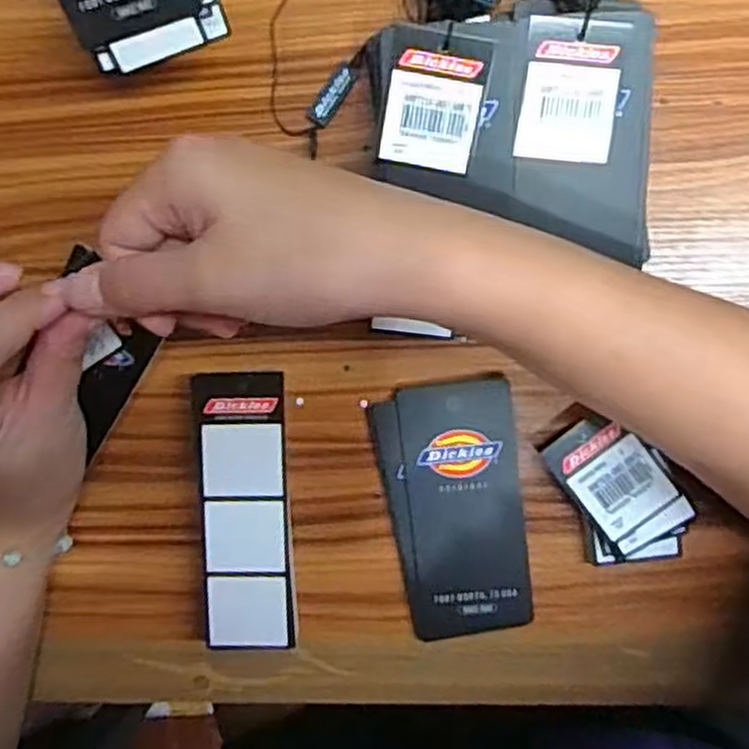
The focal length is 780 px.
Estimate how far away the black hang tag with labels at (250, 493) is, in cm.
34.3
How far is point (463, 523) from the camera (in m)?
0.34
